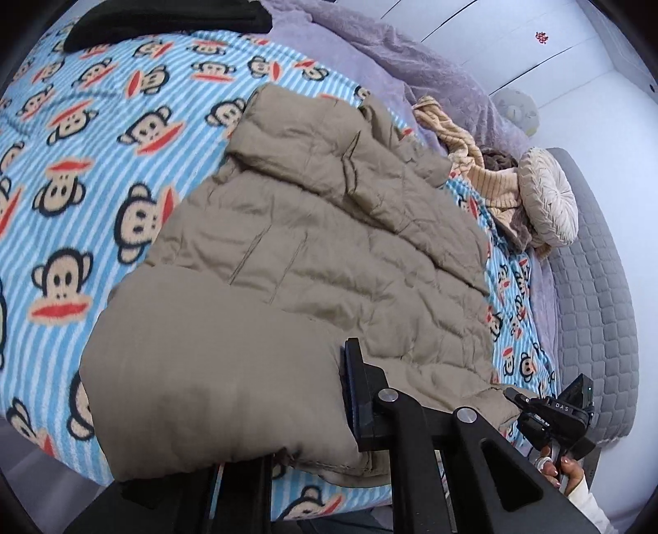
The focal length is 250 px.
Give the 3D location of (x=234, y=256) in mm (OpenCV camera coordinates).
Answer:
(-83, -21, 204)

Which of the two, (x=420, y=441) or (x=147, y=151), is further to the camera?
(x=147, y=151)

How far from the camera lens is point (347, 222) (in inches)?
12.00

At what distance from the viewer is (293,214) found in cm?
25.9

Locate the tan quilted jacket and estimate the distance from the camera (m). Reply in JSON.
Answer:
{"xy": [313, 263], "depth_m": 0.250}

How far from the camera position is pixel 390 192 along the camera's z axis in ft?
1.150

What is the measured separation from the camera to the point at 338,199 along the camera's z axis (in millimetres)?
292

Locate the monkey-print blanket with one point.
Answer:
[82, 173]

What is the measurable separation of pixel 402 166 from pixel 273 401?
0.415m

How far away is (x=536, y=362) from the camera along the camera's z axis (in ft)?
1.728

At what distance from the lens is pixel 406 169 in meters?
0.388

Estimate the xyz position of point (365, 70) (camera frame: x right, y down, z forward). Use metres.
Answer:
(0.096, -0.596, 0.529)

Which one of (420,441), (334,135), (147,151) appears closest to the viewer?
(420,441)

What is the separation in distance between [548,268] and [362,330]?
1.038 metres

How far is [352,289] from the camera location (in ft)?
0.854

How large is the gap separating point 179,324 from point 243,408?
0.032 m

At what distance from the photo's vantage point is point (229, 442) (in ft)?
0.173

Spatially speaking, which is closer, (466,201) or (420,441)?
(420,441)

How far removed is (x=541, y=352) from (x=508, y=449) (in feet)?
2.590
